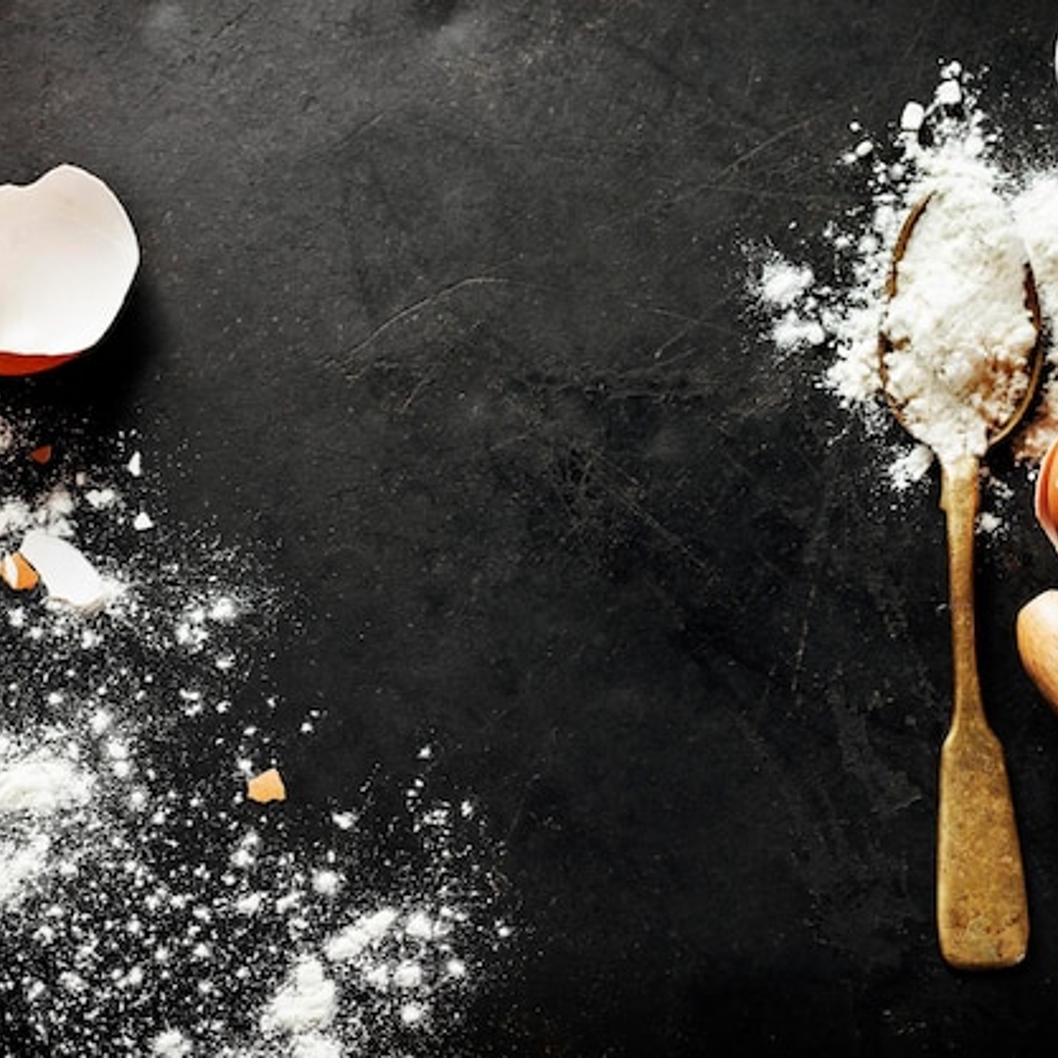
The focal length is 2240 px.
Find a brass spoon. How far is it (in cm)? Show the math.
Position in the image: (970, 739)
Opposite edges: (924, 199), (985, 967)
Size in pixels = √((985 - 924)² + (967 - 199)²) = 770 px
Real size ≈ 16.0 cm
Depth = focal length × real size / size in pixels = 2240 × 16.0 / 770 = 46.5 cm
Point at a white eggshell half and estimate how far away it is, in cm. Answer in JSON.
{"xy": [29, 265], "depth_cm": 46.8}
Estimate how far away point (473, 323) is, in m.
0.480
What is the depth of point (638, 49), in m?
0.485
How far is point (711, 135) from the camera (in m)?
0.483
